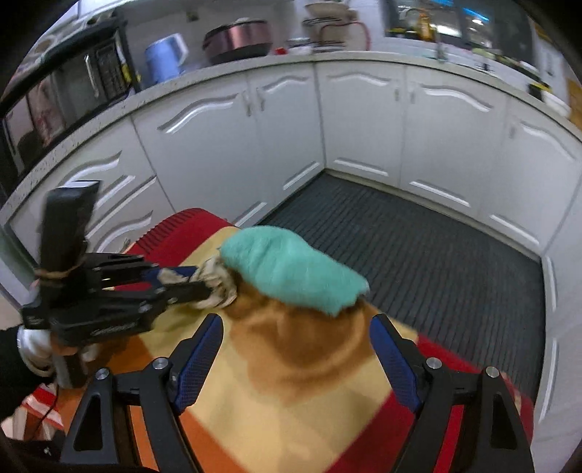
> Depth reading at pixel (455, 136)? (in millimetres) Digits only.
652
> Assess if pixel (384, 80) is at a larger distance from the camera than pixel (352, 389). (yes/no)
yes
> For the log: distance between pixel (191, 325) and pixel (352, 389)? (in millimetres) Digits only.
153
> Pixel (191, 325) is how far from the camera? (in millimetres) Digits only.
193
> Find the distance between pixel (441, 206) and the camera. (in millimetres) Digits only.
934
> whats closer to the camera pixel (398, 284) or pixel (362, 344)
pixel (362, 344)
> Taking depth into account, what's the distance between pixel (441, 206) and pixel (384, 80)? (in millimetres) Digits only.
668
